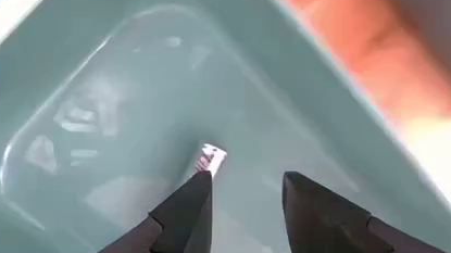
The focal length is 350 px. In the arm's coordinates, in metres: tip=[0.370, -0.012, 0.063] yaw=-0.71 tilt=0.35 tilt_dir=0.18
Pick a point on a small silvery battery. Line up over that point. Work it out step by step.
Small silvery battery: pixel (210, 159)
Spot straight below the gripper: (211, 165)
Offset right in the picture ≈ 0.000 m
Offset up in the picture ≈ 0.003 m
Picture right, in the arm's axes = (cos(yaw), sin(yaw)) = (cos(-0.71), sin(-0.71)) = (0.758, -0.652)
Picture up, in the arm's axes = (-sin(yaw), cos(yaw)) = (0.652, 0.758)
Move = offset right · picture right + offset up · picture up = 0.000 · (0.758, -0.652) + 0.003 · (0.652, 0.758) = (0.002, 0.002) m
Target = tip + move = (0.370, -0.012) + (0.002, 0.002) = (0.372, -0.010) m
Length of the move = √(0.002² + 0.002²) = 0.003 m
Lined up to begin with (within 0.02 m)? 0.003 < 0.02, so yes
